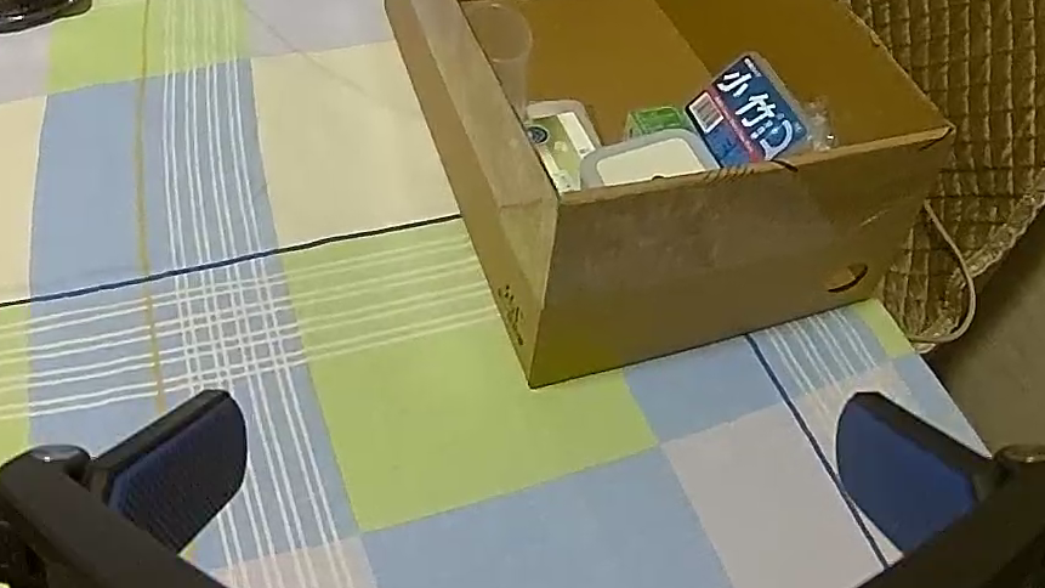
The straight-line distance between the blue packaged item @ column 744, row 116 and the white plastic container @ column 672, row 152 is 5.0 centimetres.
